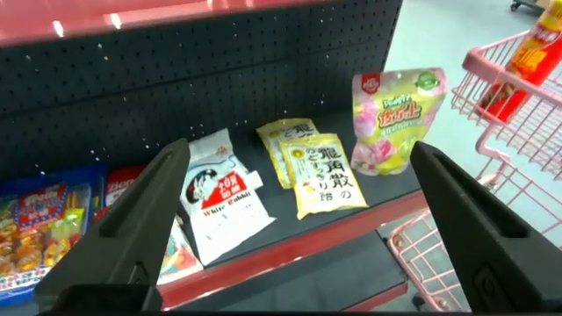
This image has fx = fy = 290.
Of the two, point (x=140, y=101) and point (x=406, y=22), the farther is point (x=406, y=22).
The depth at point (x=520, y=279) is 2.7 inches.
The range from the camera to point (x=259, y=147) is 24.9 inches.
Between point (x=191, y=290) and point (x=67, y=133), the one that lies farther from the camera is point (x=67, y=133).
Point (x=89, y=17) has a depth from the camera of 6.5 inches.
A straight line from point (x=89, y=17) to point (x=140, y=101) would be 15.3 inches long.
